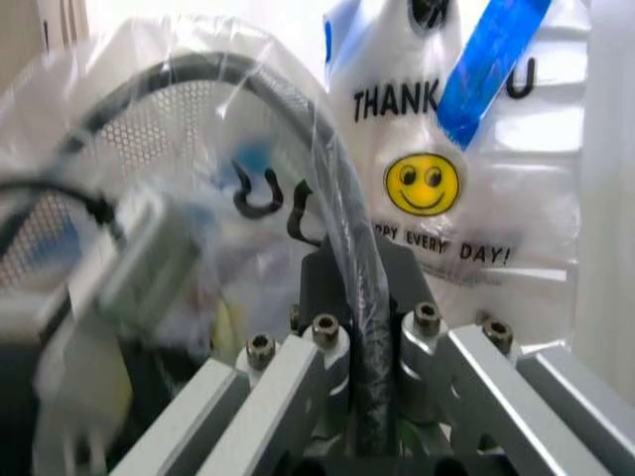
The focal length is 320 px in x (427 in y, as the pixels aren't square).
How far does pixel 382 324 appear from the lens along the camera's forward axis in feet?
0.310

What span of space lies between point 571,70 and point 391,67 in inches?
7.62

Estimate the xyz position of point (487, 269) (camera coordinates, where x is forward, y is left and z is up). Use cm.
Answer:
(35.8, -19.3, -2.4)

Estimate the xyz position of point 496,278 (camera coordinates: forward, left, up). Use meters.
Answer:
(0.354, -0.201, -0.031)

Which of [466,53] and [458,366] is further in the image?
[466,53]

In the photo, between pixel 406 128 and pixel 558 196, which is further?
pixel 406 128

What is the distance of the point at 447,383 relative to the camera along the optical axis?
7.9cm

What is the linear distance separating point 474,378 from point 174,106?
140 mm

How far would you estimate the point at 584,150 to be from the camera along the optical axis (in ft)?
1.138

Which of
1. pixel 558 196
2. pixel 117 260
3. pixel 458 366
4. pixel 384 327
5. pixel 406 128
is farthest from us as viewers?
pixel 406 128

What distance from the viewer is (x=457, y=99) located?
14.00 inches

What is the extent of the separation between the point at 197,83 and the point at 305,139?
56 mm

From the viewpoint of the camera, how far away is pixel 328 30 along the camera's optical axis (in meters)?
0.395

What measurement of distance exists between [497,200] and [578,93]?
0.326 feet

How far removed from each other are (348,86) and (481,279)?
0.761ft

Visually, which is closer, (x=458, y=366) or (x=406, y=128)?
(x=458, y=366)

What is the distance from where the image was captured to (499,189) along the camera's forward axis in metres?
0.344

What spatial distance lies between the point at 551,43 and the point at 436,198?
15.7cm

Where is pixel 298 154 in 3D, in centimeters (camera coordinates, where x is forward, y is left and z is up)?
(12.2, 0.6, 2.4)

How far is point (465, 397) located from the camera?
0.073 m

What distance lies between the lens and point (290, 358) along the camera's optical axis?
2.95 inches

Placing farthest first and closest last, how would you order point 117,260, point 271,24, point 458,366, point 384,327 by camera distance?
point 271,24 > point 117,260 > point 384,327 > point 458,366

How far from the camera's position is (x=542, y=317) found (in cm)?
33.6
